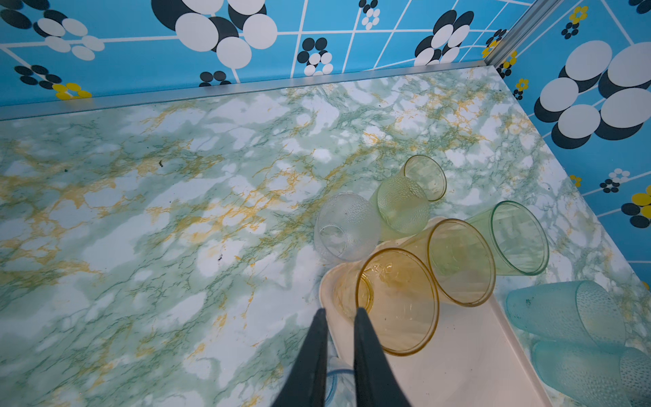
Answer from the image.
How far must I translate sideways so my jaws align with the tray at (471, 368)?
1: left by 20.3 cm
2: right by 20.3 cm
=> 2
Project the fingertip-to-tray at (471, 368) vector onto the approach axis: how long is it?
1: 6.9 cm
2: 24.8 cm
3: 13.1 cm
4: 46.9 cm
=> 3
